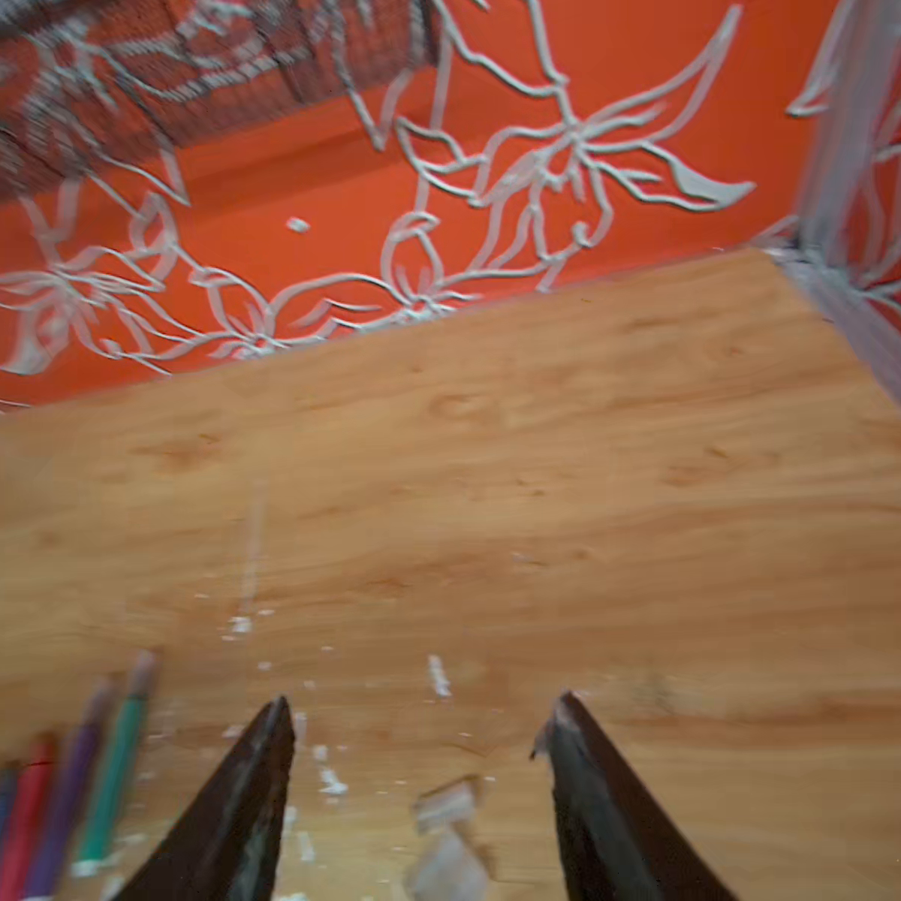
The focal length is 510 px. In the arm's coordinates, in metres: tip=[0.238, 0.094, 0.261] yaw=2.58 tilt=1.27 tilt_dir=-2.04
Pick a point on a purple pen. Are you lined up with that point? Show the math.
Purple pen: pixel (64, 809)
Going straight down, the gripper lands at: (549, 885)
Error right in the image ≈ -0.320 m
Error up in the image ≈ 0.047 m
Image right, in the arm's axes = (cos(yaw), sin(yaw)) = (cos(2.58), sin(2.58)) = (-0.846, 0.533)
Image up, in the arm's axes = (-sin(yaw), cos(yaw)) = (-0.533, -0.846)
Move = error right × image right + error up × image up = -0.320 × (-0.846, 0.533) + 0.047 × (-0.533, -0.846) = (0.246, -0.210) m
New position = tip + move = (0.238, 0.094) + (0.246, -0.210) = (0.484, -0.116) m
Distance to move = √(0.246² + (-0.210)²) = 0.323 m
Lined up (within 0.02 m)? 0.323 ≥ 0.02, so no
